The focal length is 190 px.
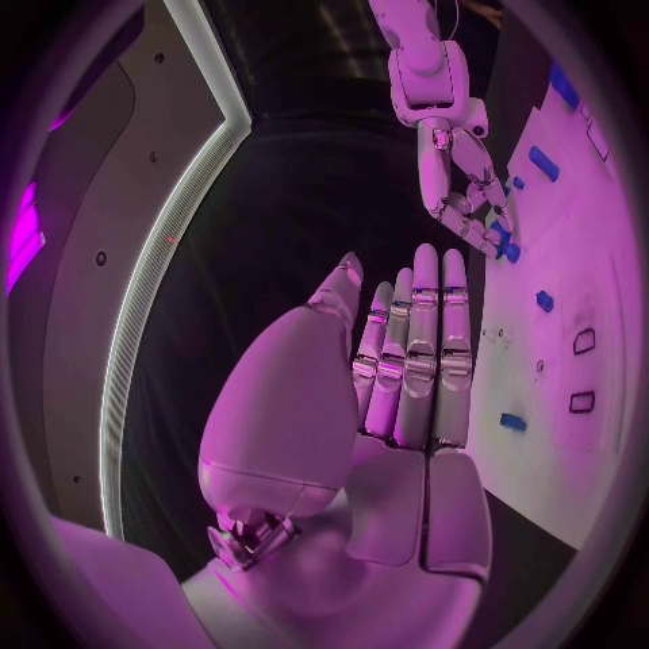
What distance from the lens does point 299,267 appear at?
66.7cm

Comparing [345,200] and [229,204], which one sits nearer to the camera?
[345,200]

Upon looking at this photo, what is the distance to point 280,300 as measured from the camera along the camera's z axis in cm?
65.0

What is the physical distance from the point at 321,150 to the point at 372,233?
559mm

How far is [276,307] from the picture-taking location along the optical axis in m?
0.647

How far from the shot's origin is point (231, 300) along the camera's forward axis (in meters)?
0.699

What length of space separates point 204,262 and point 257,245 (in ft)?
1.098

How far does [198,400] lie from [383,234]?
2.974 ft

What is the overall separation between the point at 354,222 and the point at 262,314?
1.468ft

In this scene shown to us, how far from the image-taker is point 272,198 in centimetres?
80.3

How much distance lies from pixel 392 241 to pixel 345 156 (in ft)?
1.617

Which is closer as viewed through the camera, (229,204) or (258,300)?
(258,300)

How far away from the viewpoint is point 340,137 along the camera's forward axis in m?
0.832

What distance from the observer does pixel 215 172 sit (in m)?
1.022

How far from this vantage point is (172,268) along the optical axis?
886mm

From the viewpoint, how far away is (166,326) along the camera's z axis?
2.512 feet

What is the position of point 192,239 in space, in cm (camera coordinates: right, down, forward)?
(-82.6, -41.5, 89.4)

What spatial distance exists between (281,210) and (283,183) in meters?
0.168

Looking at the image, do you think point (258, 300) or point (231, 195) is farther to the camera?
point (231, 195)

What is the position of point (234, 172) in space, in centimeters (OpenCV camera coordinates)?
(-63.1, -82.4, 98.1)

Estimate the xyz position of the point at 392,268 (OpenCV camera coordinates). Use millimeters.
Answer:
(219, -154, 592)
